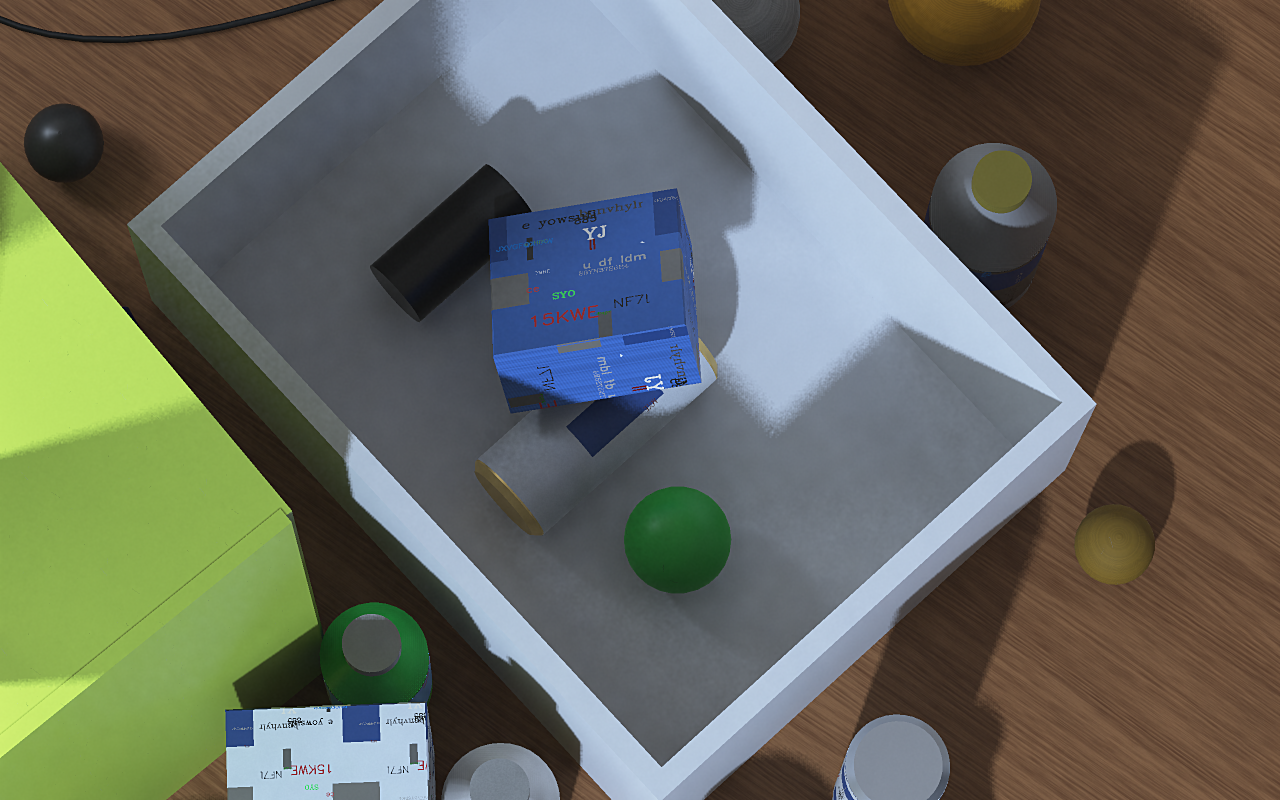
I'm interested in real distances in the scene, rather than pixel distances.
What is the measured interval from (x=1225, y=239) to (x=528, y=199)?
37.9cm

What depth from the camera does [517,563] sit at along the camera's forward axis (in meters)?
2.82

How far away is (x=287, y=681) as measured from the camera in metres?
2.76

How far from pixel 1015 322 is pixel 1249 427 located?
0.726 ft

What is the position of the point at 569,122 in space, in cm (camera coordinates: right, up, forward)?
(-3.8, 15.1, 287.4)

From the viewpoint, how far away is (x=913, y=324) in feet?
9.26

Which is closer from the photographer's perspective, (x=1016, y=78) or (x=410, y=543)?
(x=410, y=543)

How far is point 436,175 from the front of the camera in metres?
2.87

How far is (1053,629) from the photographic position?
282.3cm

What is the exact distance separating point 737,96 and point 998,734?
367mm

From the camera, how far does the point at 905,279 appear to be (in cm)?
276.0

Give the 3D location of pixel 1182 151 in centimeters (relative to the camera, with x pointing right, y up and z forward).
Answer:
(29.5, 13.5, 287.9)

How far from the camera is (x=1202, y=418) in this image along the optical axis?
2.85m

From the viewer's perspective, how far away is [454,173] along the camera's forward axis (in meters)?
2.87

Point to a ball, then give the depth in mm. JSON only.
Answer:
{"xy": [1114, 544], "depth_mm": 2790}

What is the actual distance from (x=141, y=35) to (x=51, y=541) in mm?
541

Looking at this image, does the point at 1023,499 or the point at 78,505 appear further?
the point at 1023,499

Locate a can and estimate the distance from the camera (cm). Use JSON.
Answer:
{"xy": [576, 449], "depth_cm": 278.3}

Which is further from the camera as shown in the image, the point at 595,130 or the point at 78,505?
the point at 595,130
